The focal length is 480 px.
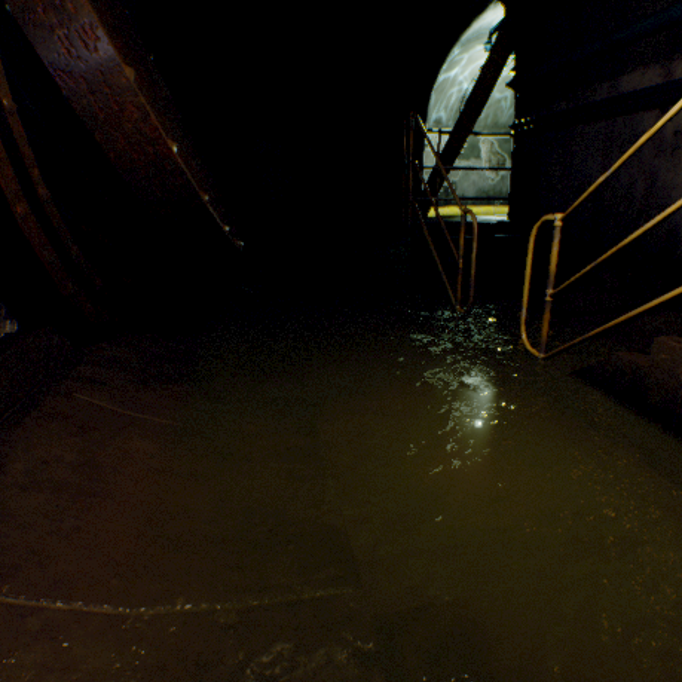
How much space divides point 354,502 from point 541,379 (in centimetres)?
184

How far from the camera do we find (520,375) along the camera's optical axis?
359cm

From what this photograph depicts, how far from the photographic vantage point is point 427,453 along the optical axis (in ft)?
8.50

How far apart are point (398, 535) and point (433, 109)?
46.8 feet

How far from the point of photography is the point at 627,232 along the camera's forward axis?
14.2 ft

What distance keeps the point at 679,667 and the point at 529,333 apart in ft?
10.4

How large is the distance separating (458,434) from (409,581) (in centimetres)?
122

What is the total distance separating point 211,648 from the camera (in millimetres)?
1320

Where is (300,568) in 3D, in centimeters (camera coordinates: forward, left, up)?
(163, 14, -81)

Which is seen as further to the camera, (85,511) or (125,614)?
(85,511)

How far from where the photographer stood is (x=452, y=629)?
150 cm

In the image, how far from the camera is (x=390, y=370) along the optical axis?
3874mm

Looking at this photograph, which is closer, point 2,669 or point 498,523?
point 2,669

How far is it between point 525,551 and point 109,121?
2.54 metres

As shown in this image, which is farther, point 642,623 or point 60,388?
point 60,388

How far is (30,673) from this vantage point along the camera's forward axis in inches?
46.0

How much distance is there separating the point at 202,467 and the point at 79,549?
0.68 m

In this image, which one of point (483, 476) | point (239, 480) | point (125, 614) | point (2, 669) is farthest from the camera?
point (483, 476)

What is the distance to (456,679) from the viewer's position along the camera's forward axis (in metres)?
1.33

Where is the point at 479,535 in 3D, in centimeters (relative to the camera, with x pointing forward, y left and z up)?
(193, -59, -84)

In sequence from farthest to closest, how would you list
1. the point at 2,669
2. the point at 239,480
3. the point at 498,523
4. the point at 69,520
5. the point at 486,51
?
the point at 486,51
the point at 239,480
the point at 498,523
the point at 69,520
the point at 2,669

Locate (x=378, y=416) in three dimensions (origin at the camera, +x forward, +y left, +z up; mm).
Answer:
(3067, -255, -506)

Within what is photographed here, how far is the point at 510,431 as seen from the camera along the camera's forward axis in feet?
9.18
